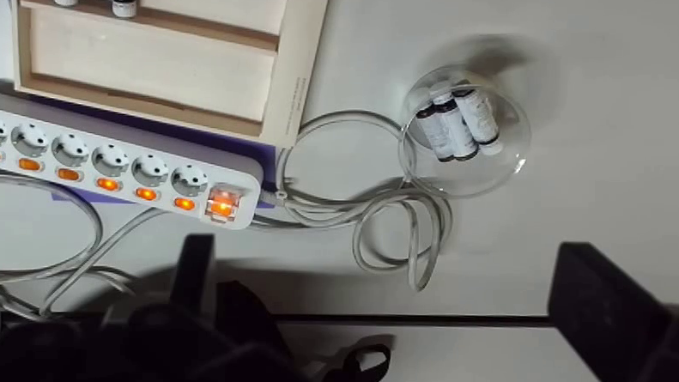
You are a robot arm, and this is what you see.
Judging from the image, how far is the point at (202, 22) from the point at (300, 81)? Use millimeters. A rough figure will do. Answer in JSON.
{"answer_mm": 112}
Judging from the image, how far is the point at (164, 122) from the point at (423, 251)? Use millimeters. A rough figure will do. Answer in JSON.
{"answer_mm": 337}
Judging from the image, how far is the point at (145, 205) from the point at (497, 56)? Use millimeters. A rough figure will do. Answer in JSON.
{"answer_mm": 403}
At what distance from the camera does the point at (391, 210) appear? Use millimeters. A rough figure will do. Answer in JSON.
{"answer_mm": 734}
